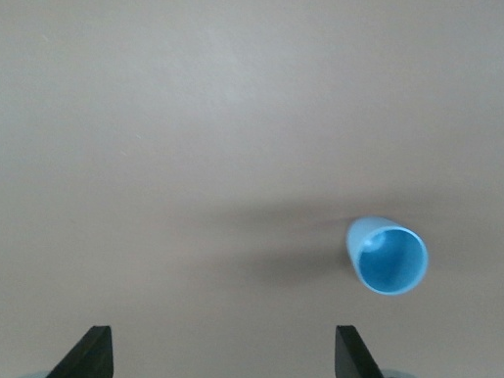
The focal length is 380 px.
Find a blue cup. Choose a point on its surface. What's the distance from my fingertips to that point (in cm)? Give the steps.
Where the fingertips would meet: pixel (224, 333), depth ≈ 16.4 cm
Blue cup: pixel (388, 254), depth ≈ 50.3 cm
Forward = object depth − fingertip depth = 50.3 − 16.4 = 33.9 cm
Right of the fingertips ≈ 19.5 cm
Down from the fingertips ≈ 2.3 cm
Distance = √(forward² + right² + down²) = √(33.9² + 19.5² + 2.3²) = 39.2 cm
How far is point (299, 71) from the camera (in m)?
0.486
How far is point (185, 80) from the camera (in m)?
0.492
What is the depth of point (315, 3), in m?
0.470
